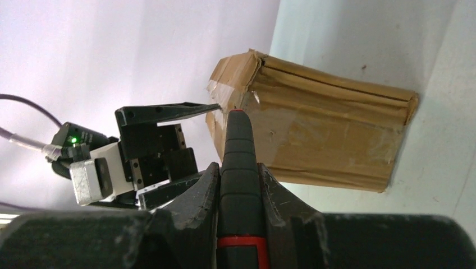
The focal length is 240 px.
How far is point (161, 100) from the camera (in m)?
0.85
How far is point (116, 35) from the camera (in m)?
0.79
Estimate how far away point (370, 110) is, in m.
0.27
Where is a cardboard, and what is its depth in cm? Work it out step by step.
Position in the image: (329, 120)
Opposite edges: (290, 182), (318, 71)
Span in the image = sqrt((318 - 290)**2 + (182 - 71)**2) = 114 px
Actual span ~ 12.2 cm
Distance = focal length * actual span / span in the image = 240 * 12.2 / 114 = 25.7 cm
